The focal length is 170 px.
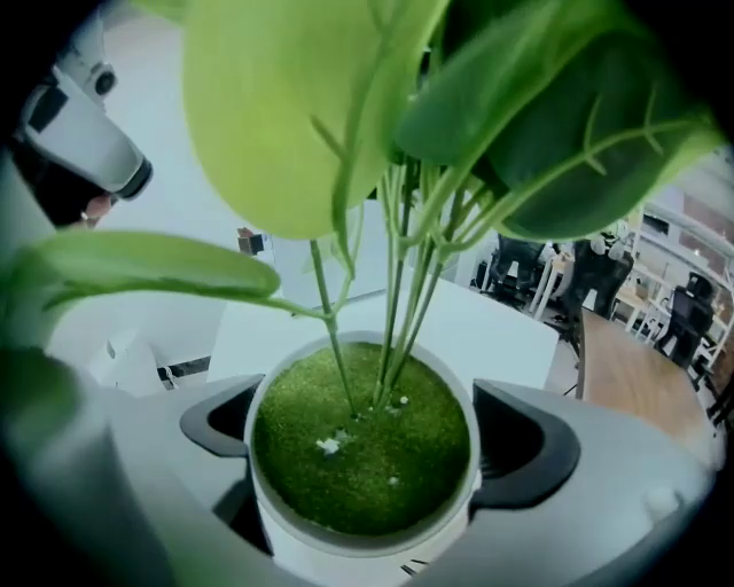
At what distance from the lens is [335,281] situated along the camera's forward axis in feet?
1.061

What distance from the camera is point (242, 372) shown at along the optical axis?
0.193 meters

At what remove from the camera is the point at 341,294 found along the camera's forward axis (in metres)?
0.334

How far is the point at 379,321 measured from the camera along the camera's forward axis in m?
0.310

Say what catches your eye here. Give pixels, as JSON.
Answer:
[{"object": "small white pot", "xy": [361, 539]}]
